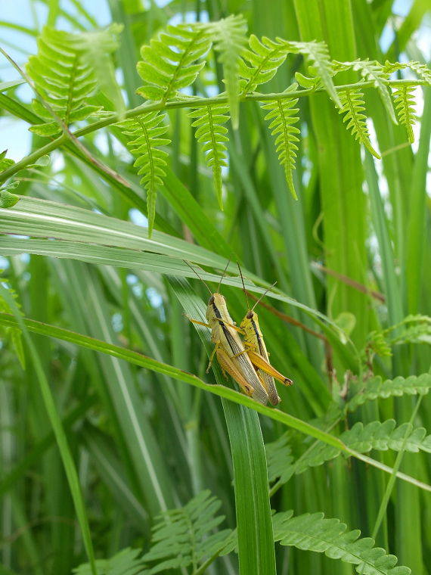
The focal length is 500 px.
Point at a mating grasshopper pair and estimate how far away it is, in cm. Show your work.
Pixel: (237, 352)
Edges: (186, 262), (274, 405)
Span in the image = sqrt((274 - 186)^2 + (405 - 262)^2) = 168 px
True span: about 4.5 cm
Distance from the camera = focal length * true span / span in the image = 500 * 4.5 / 168 = 13.4 cm
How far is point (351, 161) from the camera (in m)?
0.155
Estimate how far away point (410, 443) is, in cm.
10.7
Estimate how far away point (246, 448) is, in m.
0.100
